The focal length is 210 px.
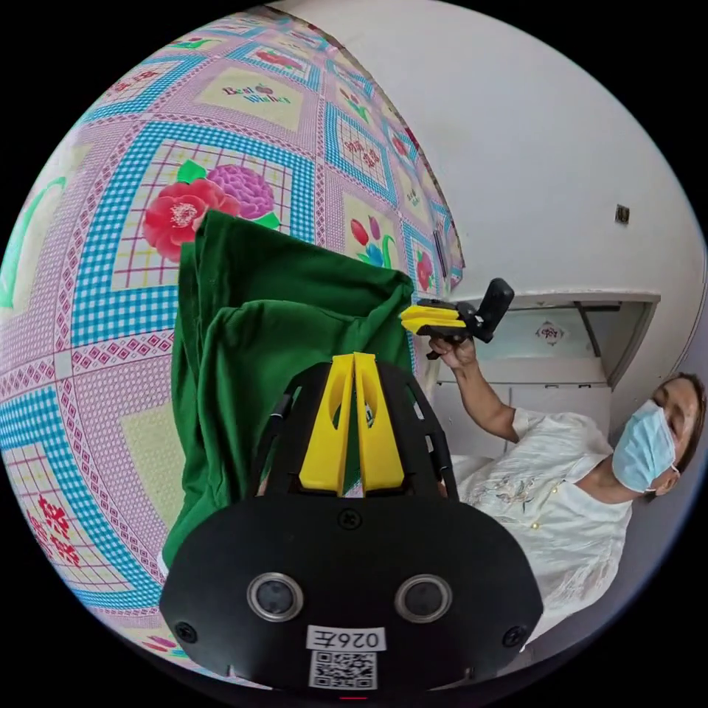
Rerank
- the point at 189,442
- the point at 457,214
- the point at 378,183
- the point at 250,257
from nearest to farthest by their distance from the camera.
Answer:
1. the point at 189,442
2. the point at 250,257
3. the point at 378,183
4. the point at 457,214

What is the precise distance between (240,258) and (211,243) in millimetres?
33

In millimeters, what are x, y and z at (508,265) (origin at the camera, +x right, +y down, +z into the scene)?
(845, -525, 897)

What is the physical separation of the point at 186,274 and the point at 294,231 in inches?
5.59

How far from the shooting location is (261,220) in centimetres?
18.4

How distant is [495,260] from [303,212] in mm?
1139

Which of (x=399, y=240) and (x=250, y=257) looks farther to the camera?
(x=399, y=240)

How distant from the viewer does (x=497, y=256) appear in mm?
887

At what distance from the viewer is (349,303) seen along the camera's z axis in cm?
27.2

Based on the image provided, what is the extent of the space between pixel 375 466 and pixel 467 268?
4.266 ft

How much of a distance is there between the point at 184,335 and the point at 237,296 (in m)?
0.063

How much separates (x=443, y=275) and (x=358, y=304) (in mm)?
620

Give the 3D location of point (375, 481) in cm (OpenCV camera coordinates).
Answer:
(0.6, 4.1, 6.2)

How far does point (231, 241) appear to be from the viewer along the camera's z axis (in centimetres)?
14.6

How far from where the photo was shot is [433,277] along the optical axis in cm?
62.5

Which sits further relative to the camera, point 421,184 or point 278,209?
point 421,184

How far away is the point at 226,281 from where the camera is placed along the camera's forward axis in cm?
15.3

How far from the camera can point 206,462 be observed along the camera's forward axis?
139mm

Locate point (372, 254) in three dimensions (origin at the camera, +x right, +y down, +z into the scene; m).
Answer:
(0.028, -0.193, 0.348)

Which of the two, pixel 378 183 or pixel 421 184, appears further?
pixel 421 184

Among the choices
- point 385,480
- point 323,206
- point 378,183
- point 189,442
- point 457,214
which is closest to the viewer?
point 385,480

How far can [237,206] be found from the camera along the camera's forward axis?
0.525 feet

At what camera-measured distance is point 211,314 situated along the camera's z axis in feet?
0.468
